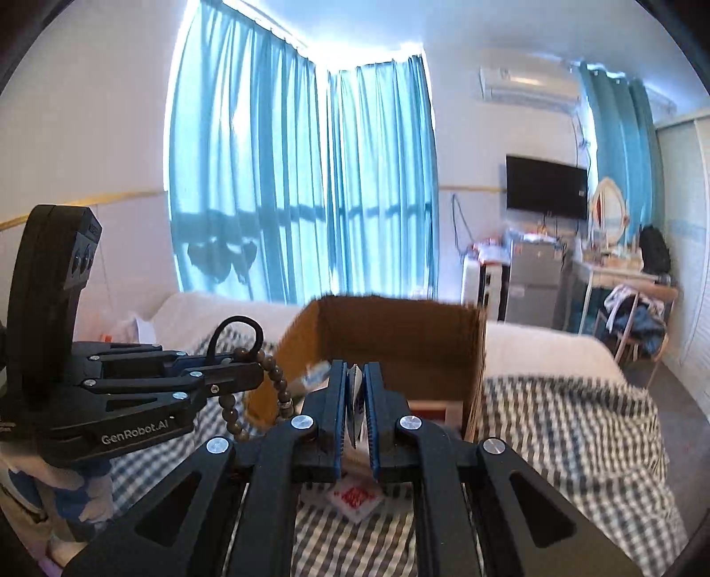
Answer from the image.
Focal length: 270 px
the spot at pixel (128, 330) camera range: 0.59 m
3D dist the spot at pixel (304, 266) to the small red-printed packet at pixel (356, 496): 1.90 m
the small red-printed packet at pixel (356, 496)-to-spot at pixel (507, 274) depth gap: 1.31 m
